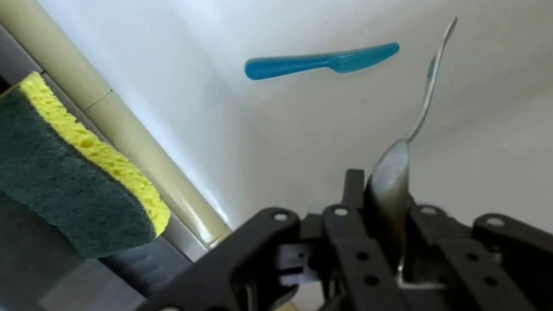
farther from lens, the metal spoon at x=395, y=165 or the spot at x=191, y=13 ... The spot at x=191, y=13.
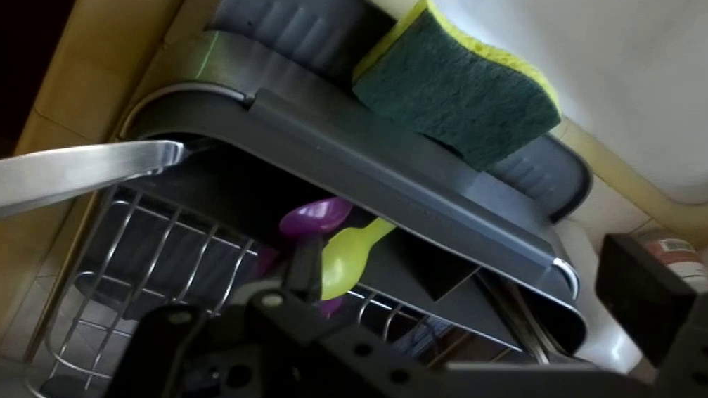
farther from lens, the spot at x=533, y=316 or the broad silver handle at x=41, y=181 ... The spot at x=533, y=316.
